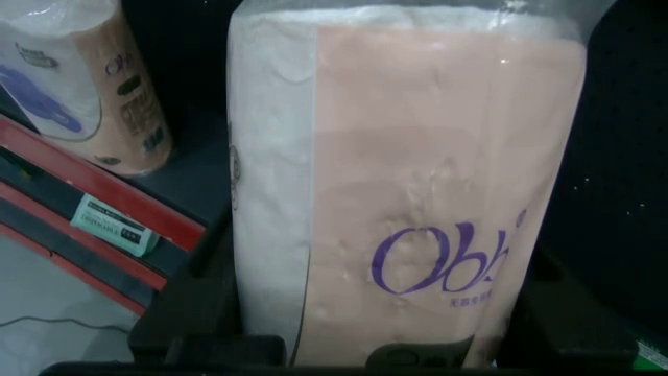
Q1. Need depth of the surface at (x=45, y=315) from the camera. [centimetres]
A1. It's 106.7 centimetres away.

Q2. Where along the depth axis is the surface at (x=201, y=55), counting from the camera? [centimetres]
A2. The camera is 41.9 centimetres from the surface at (x=201, y=55).

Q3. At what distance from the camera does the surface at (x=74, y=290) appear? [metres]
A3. The surface at (x=74, y=290) sits about 1.101 metres away.

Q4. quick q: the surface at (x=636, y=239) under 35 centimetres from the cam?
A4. nope

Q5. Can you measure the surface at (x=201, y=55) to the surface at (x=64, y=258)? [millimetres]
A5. Somewhere around 1026 millimetres.

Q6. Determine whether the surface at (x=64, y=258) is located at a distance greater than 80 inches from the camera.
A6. nope

